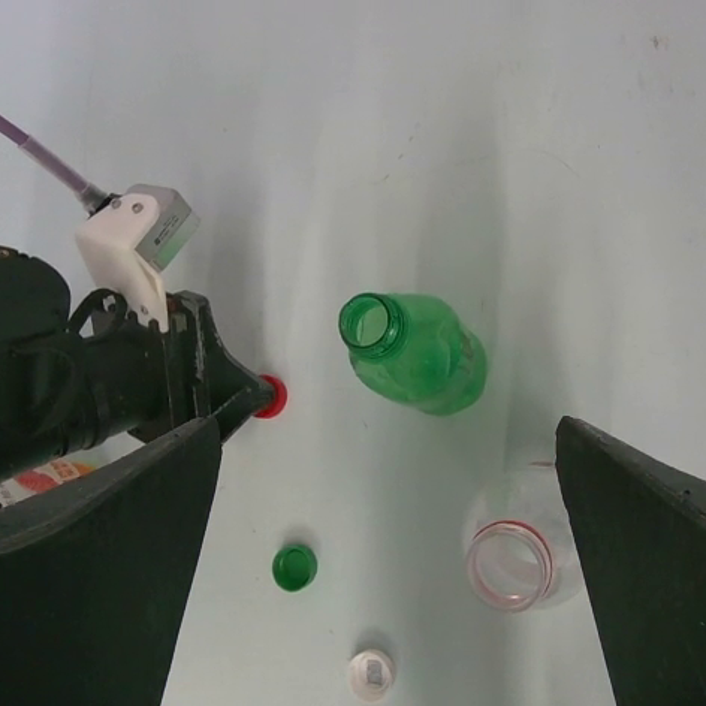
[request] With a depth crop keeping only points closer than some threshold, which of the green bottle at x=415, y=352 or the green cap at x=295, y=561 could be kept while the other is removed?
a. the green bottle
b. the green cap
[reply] a
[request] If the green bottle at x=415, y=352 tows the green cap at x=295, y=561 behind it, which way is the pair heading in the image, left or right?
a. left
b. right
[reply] b
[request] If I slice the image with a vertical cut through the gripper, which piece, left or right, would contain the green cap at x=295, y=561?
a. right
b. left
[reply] b
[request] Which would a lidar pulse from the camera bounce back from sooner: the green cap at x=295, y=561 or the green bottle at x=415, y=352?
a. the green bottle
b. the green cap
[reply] a
